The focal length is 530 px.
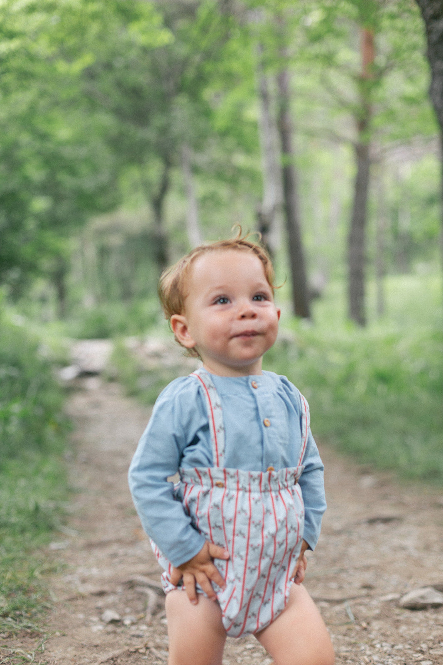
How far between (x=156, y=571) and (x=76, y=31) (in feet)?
20.2

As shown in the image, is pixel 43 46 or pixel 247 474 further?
pixel 43 46

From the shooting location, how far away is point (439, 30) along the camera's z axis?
3.44m

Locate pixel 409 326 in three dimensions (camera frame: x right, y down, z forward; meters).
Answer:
(4.05, -0.12, 11.35)

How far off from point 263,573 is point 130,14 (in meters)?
7.75

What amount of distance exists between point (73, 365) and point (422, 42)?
8075 millimetres

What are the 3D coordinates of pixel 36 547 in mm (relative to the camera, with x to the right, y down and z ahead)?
(-1041, 1211, 2977)

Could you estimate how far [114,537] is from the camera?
3367mm

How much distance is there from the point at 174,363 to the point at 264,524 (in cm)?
739

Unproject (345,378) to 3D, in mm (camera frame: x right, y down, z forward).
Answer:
(1614, 604, 6891)

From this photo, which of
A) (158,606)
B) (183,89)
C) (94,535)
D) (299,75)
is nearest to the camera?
(158,606)

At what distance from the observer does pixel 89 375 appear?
10.4 metres

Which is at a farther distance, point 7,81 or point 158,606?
point 7,81

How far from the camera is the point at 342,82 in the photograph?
12203mm

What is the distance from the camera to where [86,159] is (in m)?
14.2

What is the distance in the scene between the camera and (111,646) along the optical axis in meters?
2.12

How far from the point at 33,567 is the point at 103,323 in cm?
1406

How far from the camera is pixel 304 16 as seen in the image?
22.0 ft

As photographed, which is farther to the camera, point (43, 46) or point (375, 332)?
point (375, 332)

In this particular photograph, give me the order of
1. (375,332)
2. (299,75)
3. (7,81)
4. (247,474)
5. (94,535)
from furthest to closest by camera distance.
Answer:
1. (299,75)
2. (375,332)
3. (7,81)
4. (94,535)
5. (247,474)

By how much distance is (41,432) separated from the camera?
5172mm

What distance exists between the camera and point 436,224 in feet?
79.5

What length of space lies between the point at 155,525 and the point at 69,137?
13.7 m
